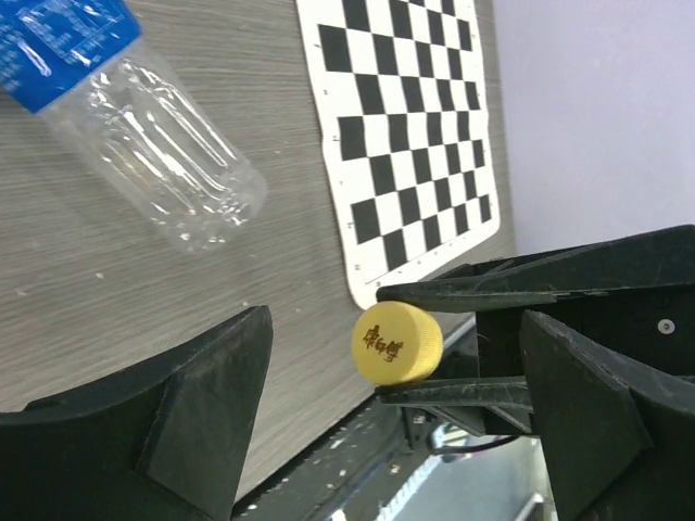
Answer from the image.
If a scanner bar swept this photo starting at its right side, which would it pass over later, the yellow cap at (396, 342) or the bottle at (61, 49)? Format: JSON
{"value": "the bottle"}
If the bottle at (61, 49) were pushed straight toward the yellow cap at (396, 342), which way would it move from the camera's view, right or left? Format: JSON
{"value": "right"}
